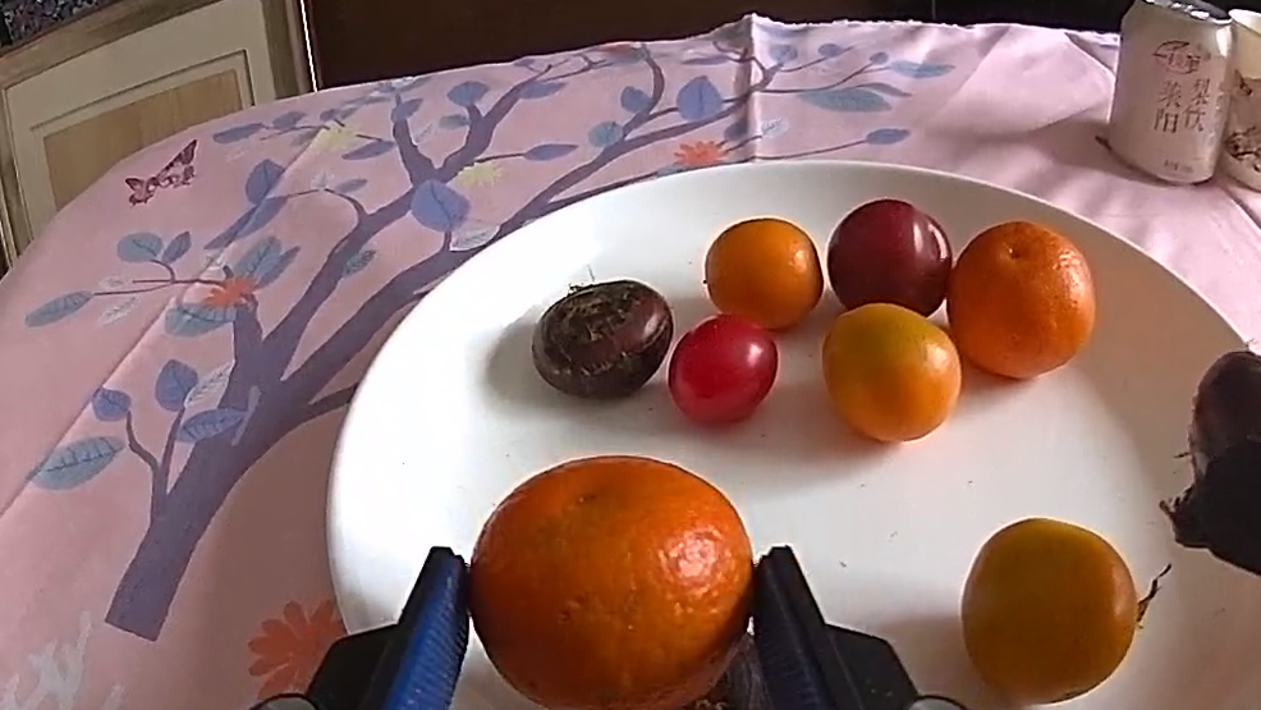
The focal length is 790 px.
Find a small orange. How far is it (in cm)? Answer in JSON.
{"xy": [614, 569], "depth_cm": 10.6}
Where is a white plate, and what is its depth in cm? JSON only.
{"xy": [450, 418], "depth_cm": 21.5}
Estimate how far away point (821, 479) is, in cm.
19.8
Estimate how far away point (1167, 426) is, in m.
0.184
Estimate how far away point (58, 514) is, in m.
0.223
